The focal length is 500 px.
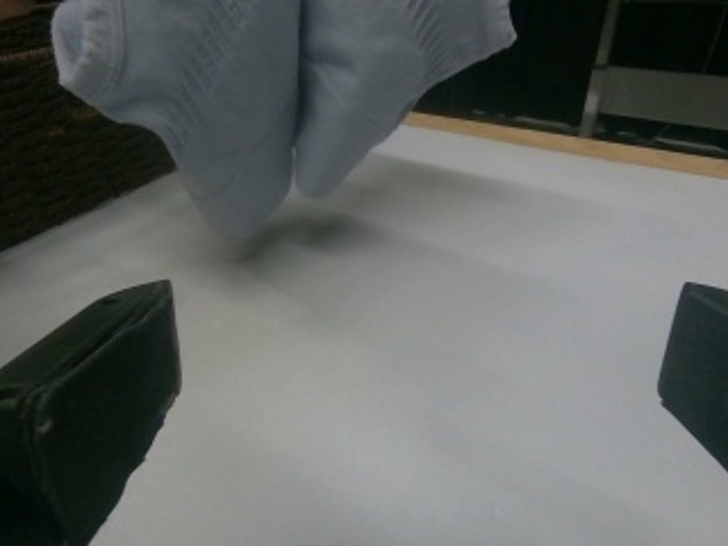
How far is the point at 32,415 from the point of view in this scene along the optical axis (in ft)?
0.19

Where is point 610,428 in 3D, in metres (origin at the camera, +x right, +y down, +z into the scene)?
(0.108, 0.068, 0.215)

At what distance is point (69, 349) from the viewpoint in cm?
6.7

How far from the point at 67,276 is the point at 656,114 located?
1722 mm

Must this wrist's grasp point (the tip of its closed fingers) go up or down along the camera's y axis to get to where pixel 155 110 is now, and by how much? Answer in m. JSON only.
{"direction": "up", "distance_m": 0.084}

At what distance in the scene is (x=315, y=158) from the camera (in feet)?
0.92

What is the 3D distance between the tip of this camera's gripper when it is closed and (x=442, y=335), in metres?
0.16

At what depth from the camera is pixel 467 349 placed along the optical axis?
25.7cm

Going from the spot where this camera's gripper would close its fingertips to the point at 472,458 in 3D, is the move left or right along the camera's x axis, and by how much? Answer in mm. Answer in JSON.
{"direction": "right", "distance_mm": 36}

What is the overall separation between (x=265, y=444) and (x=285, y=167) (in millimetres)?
161

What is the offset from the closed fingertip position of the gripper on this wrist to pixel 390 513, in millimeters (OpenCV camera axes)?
(0, 84, 78)

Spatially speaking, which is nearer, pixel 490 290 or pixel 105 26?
pixel 105 26

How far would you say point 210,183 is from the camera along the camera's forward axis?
26.8cm

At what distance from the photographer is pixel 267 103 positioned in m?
0.26

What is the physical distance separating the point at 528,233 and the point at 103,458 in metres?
0.32

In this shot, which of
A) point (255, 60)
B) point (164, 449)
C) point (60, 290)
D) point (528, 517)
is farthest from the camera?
point (60, 290)

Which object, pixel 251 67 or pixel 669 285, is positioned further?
pixel 669 285

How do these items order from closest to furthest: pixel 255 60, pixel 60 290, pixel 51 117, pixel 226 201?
1. pixel 255 60
2. pixel 226 201
3. pixel 60 290
4. pixel 51 117

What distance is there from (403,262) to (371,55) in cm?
12.8

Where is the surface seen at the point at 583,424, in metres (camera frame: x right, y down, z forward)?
(0.097, 0.067, 0.218)

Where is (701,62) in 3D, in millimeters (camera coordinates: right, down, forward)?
(1080, -674, 1561)

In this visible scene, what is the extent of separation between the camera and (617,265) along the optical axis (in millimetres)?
309

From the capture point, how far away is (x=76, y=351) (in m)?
0.07

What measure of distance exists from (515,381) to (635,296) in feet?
0.33

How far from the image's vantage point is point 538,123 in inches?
79.51

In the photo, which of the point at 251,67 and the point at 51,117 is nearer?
the point at 251,67

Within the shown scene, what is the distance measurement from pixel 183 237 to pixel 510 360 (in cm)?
24.4
